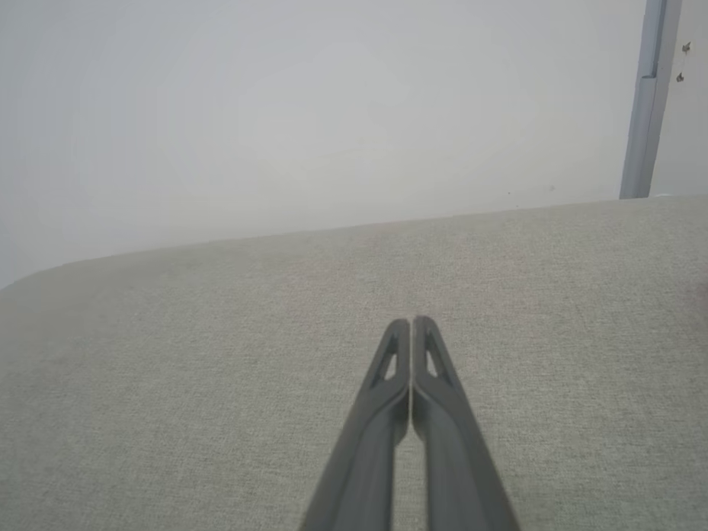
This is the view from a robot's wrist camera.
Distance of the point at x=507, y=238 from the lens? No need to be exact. 34 cm
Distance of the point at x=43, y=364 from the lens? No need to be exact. 38 cm
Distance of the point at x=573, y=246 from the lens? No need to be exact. 31 cm
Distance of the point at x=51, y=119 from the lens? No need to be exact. 65 cm
